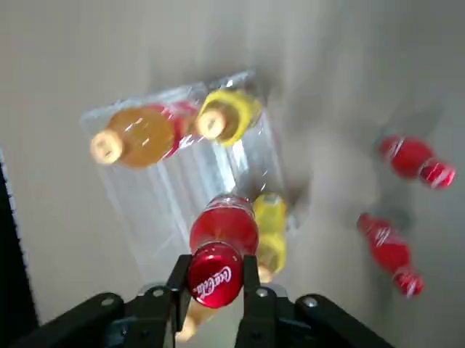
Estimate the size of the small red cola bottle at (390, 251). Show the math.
Physical size: about 15.2 cm
Edge pixels: (361, 214), (421, 289)
Size in the image = sqrt((421 - 361)^2 + (289 - 214)^2) = 96 px
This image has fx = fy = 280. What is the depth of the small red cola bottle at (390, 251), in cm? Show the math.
Distance from the camera = focal length * physical size / size in the image = 280 * 15.2 / 96 = 44.3 cm
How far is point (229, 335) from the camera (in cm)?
64.0
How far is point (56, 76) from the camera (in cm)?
55.0
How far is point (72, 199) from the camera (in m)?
0.625
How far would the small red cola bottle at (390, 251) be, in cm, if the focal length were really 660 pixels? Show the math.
Distance from the camera = focal length * physical size / size in the image = 660 * 15.2 / 96 = 104.5 cm
